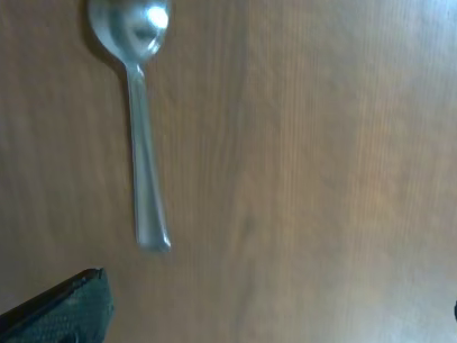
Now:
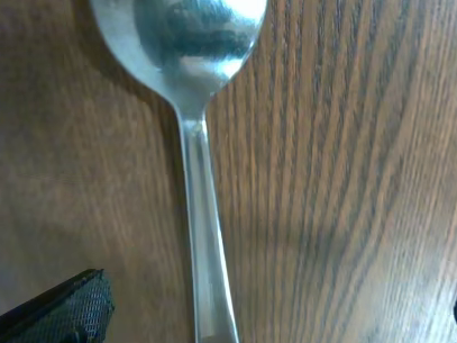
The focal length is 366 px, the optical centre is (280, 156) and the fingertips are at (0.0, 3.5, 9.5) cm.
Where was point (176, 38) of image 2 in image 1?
[126, 32]
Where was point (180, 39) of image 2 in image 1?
[128, 29]
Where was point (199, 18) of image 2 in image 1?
[137, 21]
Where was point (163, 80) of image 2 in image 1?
[119, 48]
